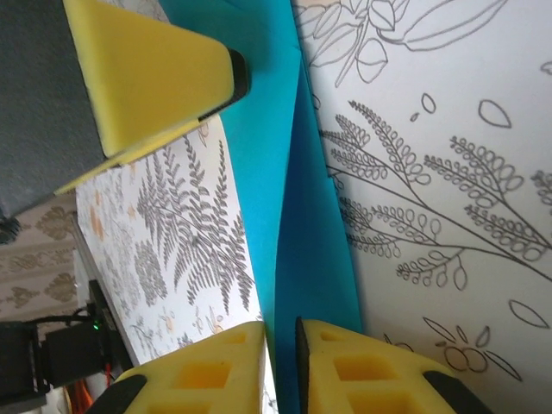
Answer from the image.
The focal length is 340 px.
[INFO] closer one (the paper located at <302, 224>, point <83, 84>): point <83, 84>
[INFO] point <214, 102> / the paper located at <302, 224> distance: 1.7 in
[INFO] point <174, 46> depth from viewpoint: 3.2 in
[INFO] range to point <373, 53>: 3.1 in
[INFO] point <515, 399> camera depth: 2.5 in
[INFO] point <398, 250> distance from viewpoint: 3.2 in
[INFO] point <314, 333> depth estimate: 3.1 in
